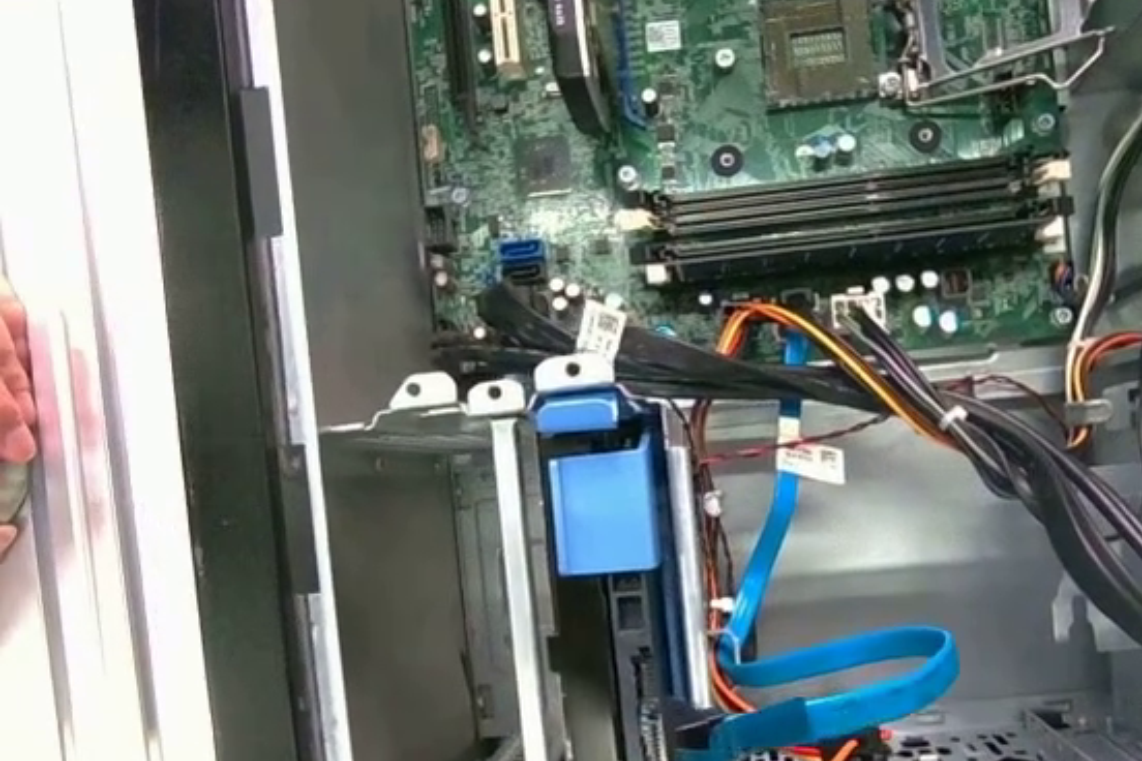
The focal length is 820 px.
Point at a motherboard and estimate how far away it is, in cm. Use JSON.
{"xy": [669, 151], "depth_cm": 31.8}
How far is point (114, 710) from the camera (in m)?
0.36
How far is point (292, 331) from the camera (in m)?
0.17
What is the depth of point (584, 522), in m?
0.18
